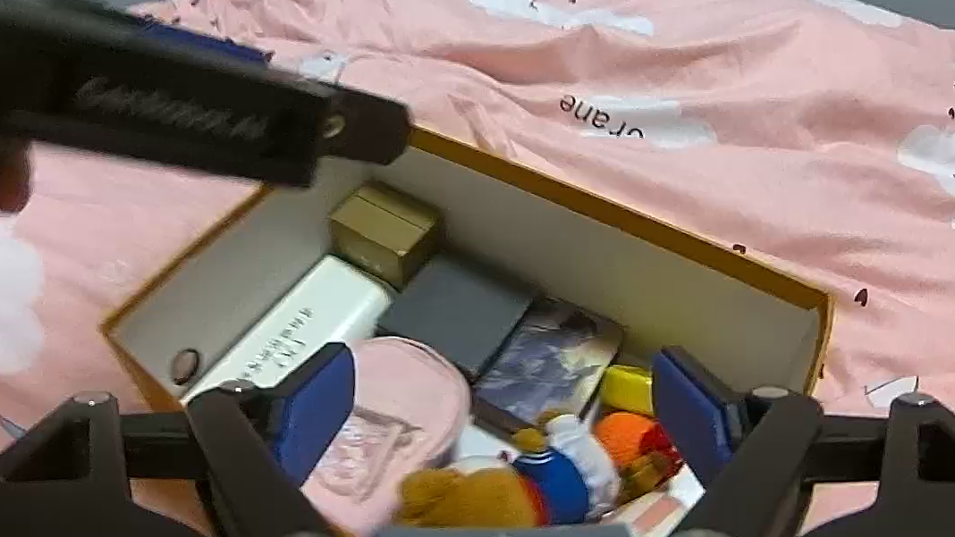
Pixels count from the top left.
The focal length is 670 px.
Looking at the gripper camera image, is the small gold box seen at column 384, row 231 narrower than 200 mm?
(A) Yes
(B) No
-> A
The open box seen at column 705, row 262 stays where it is. Does the printed card need to move up or down in the image to get there?
(A) up
(B) down
-> A
Toward the grey case seen at column 460, row 314: must the yellow tape measure shift left or right in the frame?
(A) left
(B) right
-> A
To reach the open box seen at column 705, row 262, which way would the printed card need to slide across the image, right or left?
(A) left
(B) right
-> B
